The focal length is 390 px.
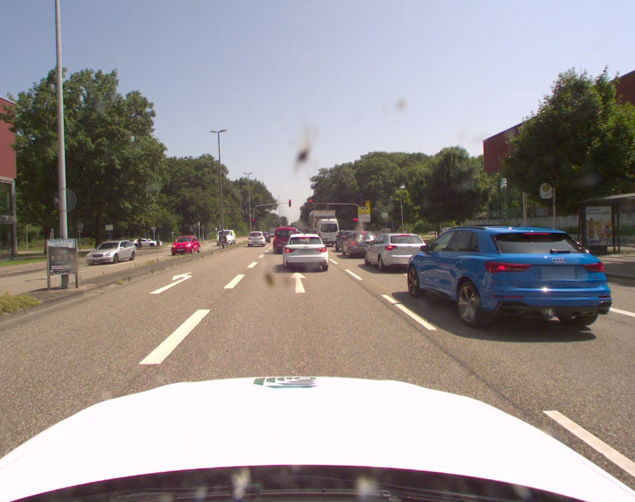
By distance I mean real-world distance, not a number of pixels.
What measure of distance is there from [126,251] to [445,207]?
25710mm

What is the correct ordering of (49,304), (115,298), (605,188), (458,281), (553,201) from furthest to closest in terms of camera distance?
(553,201), (605,188), (115,298), (49,304), (458,281)

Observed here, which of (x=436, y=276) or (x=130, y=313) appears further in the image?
(x=436, y=276)

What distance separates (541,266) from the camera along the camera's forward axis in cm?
576

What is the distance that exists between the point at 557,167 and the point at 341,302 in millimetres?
16272

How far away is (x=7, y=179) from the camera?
105 feet

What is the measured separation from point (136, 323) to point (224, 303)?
6.80 ft

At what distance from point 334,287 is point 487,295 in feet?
15.9

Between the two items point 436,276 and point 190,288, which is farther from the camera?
point 190,288

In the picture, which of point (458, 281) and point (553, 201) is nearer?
point (458, 281)

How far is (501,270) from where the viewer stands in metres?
5.82

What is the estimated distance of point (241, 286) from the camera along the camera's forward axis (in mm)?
10722

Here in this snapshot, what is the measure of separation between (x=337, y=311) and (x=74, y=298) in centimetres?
615

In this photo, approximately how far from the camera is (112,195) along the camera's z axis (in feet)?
112

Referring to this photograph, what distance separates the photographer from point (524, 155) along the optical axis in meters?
20.3

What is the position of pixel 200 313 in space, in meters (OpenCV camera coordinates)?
(-2.23, 1.15, 7.18)

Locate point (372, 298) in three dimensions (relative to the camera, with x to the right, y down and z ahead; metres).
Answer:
(1.18, 1.02, 8.87)

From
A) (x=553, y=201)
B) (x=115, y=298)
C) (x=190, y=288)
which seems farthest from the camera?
(x=553, y=201)

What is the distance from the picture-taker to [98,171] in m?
29.3

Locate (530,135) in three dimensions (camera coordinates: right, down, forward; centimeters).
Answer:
(1030, -561, 1978)

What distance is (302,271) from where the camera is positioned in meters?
14.6

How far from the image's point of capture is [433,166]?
36334 mm

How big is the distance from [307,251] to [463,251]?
26.3ft
